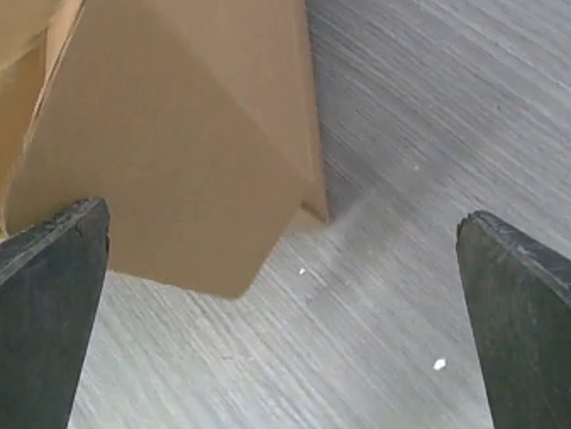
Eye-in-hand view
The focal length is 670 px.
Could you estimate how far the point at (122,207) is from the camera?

approx. 17.4 centimeters

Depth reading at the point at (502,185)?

approx. 32.0 centimeters

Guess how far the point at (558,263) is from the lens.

approx. 10.9 centimeters

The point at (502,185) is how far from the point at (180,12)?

approx. 21.1 centimeters

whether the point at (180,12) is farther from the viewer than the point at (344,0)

no

